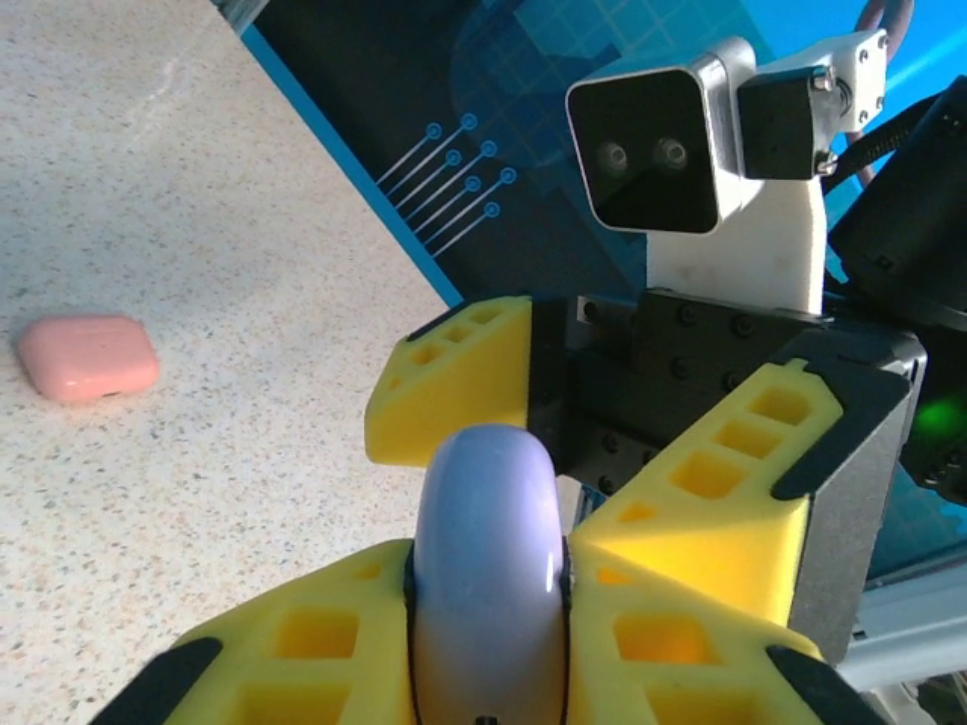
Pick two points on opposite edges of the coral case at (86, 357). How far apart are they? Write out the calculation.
Real size ≈ 4.5 cm
Opposite edges: (85, 314), (89, 402)
Size in pixels = √((89 − 85)² + (402 − 314)²) = 88 px
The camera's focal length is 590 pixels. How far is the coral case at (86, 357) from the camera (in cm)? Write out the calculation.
Distance = focal length × real size ÷ size in pixels = 590 × 4.5 ÷ 88 = 30.2 cm
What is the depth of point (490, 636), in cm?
6.8
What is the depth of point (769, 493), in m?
0.094
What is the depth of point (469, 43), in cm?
62.7
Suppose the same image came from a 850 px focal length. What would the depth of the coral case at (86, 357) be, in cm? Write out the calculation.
Distance = focal length × real size ÷ size in pixels = 850 × 4.5 ÷ 88 = 43.5 cm
